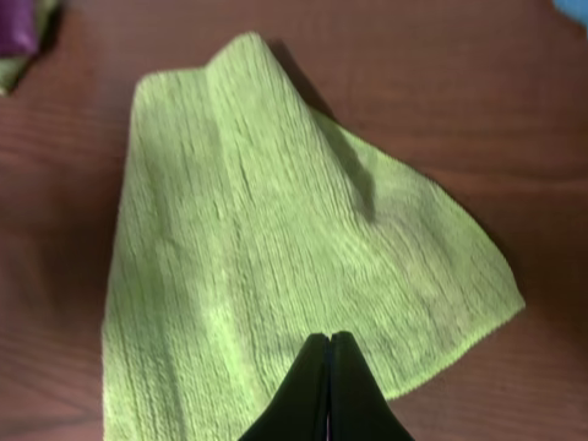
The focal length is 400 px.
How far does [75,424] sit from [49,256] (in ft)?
0.446

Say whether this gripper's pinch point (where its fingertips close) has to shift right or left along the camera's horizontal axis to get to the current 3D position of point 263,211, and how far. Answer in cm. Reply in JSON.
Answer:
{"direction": "left", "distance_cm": 2.9}

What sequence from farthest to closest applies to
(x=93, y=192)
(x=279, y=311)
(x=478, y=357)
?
(x=93, y=192) > (x=279, y=311) > (x=478, y=357)

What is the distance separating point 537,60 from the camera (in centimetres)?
27.7

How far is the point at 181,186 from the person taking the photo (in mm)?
315

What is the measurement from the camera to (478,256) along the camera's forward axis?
232 millimetres

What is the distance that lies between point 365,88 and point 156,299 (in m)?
0.222

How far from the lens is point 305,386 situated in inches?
2.64

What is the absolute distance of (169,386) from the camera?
0.265 m

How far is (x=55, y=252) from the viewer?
34.5 cm

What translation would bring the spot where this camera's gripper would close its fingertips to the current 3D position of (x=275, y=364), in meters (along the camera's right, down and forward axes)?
(-0.019, 0.054, 0.152)

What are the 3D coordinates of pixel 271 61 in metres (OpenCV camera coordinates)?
(-0.017, -0.123, 0.310)

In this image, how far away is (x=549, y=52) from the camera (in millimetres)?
277

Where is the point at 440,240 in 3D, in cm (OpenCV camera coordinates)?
(9.2, 1.3, 24.4)

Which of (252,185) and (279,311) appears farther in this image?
(252,185)

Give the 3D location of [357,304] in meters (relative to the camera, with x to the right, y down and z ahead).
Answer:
(0.040, 0.052, 0.246)

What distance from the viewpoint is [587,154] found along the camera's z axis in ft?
0.799

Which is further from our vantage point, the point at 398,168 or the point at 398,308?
the point at 398,168

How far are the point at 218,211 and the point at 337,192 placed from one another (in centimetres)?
10.3

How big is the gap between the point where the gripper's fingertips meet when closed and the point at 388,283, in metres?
0.156

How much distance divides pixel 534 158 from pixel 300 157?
15.8cm

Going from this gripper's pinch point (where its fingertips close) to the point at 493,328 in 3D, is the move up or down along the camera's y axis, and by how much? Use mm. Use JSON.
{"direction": "down", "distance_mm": 24}

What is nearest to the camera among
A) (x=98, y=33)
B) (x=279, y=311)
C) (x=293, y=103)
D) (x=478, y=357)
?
(x=478, y=357)

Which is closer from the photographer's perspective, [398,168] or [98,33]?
[398,168]

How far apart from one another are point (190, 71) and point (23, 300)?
0.232 metres

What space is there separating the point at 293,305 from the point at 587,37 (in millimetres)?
288

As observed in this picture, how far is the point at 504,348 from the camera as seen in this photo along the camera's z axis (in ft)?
0.727
